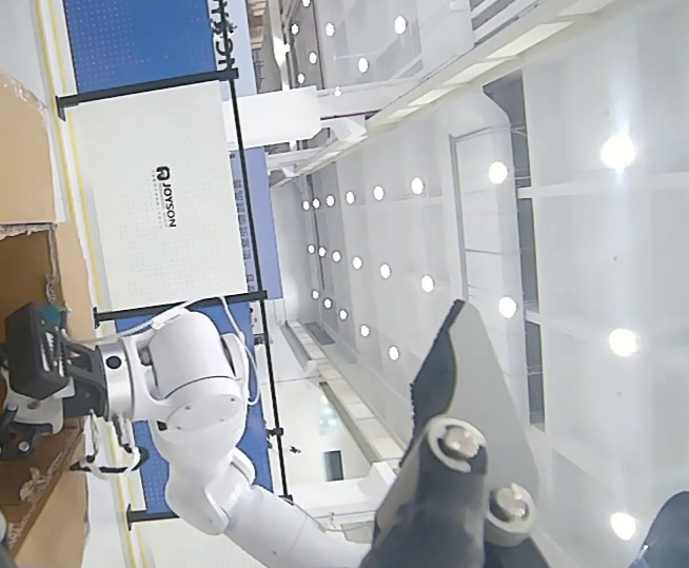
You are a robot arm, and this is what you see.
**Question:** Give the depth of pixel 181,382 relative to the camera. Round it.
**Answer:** 0.4 meters

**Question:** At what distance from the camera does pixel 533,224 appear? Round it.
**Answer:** 5.7 meters

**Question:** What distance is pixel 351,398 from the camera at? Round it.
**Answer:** 7.3 meters

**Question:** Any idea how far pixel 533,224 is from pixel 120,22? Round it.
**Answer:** 4.4 meters

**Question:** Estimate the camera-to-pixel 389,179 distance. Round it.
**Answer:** 7.2 meters

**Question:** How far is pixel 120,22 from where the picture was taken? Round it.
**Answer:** 2.8 meters

